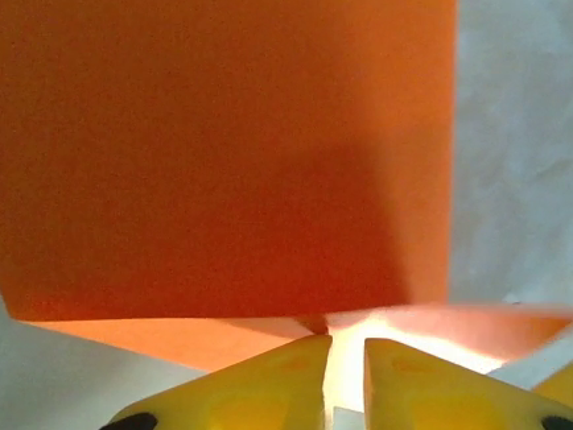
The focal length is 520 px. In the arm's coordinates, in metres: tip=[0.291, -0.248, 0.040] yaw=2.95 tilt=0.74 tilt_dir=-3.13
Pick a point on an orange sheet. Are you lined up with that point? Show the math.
Orange sheet: at (196, 77)
Going straight down, the gripper lands at: (273, 305)
Error right in the picture: about -0.014 m
Error up in the picture: about 0.049 m
Picture right, in the arm's axes = (cos(yaw), sin(yaw)) = (cos(2.95), sin(2.95)) = (-0.982, 0.190)
Picture up, in the arm's axes = (-sin(yaw), cos(yaw)) = (-0.190, -0.982)
Move = error right * picture right + error up * picture up = -0.014 * (-0.982, 0.190) + 0.049 * (-0.190, -0.982) = (0.004, -0.051) m
New position = tip + move = (0.291, -0.248) + (0.004, -0.051) = (0.295, -0.299) m
Distance to move = sqrt(0.004^2 + (-0.051)^2) = 0.051 m
Lined up (within 0.02 m)? 0.051 >= 0.02, so no
